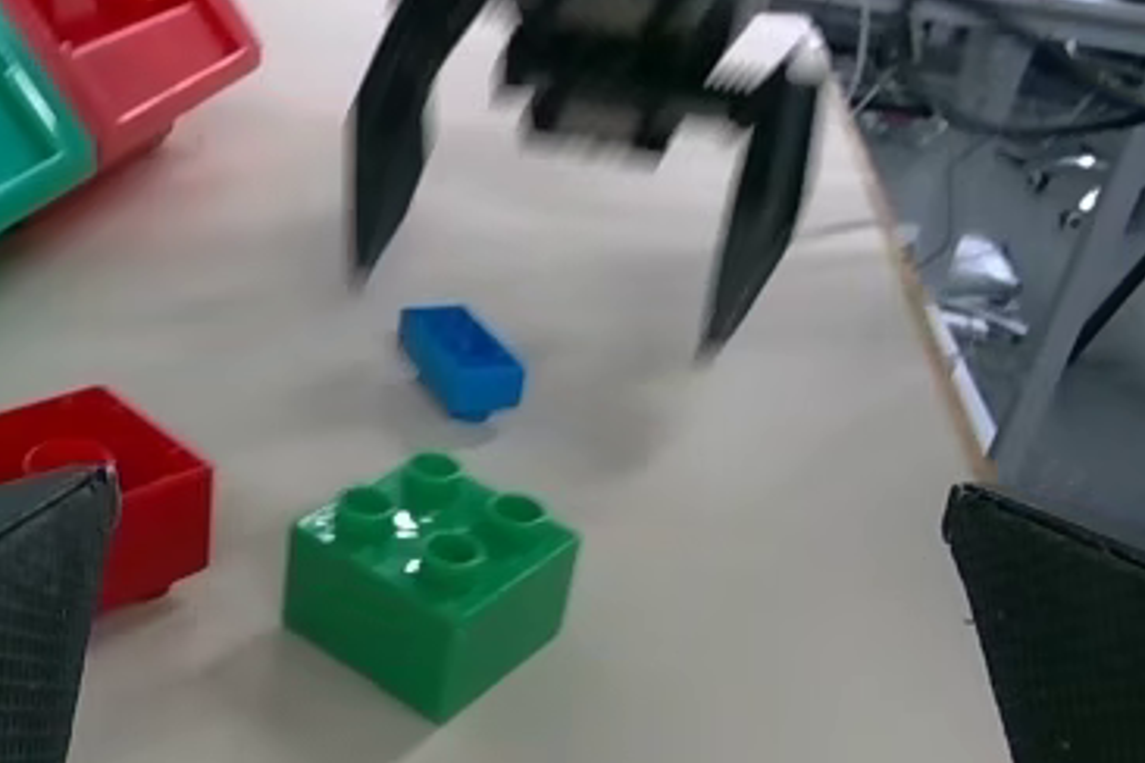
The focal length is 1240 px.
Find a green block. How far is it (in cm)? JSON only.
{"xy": [430, 576], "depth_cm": 17.7}
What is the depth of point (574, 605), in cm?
21.0
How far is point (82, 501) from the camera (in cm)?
9.5
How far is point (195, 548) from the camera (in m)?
0.195
